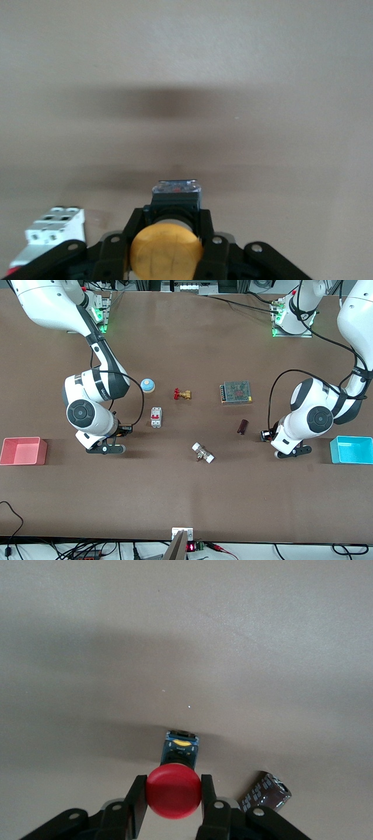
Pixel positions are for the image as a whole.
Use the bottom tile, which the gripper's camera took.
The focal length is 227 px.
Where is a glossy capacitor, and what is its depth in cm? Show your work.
Pixel: (265, 791)
Endpoints: (249, 786), (279, 809)
Size in the image = √((279 − 249)² + (809 − 786)²) = 38 px
Physical size ≈ 3.6 cm
Depth = focal length × physical size / size in the image = 227 × 3.6 / 38 = 21.5 cm
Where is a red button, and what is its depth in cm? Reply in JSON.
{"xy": [174, 790], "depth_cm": 14.6}
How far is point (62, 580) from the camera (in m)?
0.179
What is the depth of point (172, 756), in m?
0.181
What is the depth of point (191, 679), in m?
0.204
